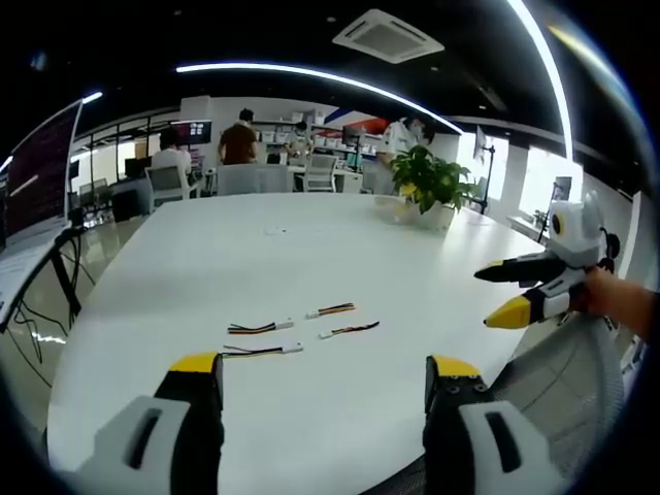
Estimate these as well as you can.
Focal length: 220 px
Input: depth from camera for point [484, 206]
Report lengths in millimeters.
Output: 1798
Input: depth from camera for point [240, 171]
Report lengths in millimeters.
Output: 1284
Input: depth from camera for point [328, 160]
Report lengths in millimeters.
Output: 3379
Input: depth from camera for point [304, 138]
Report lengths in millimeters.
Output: 4619
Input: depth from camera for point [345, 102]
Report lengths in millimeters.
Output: 4901
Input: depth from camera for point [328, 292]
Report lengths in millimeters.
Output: 378
